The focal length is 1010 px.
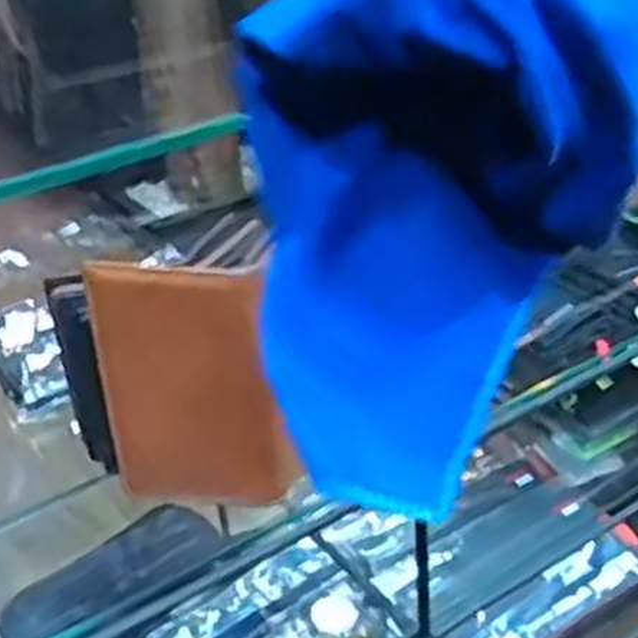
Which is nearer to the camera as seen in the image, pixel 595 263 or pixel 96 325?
pixel 96 325

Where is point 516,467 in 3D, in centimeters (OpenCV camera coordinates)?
(22.5, 16.9, 116.0)

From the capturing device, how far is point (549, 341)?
1044 millimetres

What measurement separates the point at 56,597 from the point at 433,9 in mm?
786

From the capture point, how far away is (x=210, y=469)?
64.4cm

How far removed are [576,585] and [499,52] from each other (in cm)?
83.3

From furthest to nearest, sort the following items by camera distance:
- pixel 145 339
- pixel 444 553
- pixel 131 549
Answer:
pixel 444 553 → pixel 131 549 → pixel 145 339

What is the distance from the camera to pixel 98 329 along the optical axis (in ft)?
1.998

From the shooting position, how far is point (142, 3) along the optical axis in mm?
2609

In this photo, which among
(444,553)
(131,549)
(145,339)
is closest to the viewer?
(145,339)

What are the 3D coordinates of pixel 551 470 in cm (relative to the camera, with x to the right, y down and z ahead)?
(27.2, 17.7, 119.8)

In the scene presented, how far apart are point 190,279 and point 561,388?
1.236ft

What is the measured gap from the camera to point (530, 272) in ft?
1.307

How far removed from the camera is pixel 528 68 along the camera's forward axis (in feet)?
1.013

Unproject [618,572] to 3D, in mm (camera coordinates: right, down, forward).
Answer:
(304, 257, 1038)

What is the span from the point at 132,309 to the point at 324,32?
0.289 meters

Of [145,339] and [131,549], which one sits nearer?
[145,339]

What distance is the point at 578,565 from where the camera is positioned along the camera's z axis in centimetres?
103.5

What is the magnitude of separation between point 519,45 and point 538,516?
0.866 m

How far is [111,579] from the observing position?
960mm

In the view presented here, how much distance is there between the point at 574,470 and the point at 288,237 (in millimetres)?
856

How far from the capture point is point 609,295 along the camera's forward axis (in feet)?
3.562

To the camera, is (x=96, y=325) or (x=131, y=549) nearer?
(x=96, y=325)
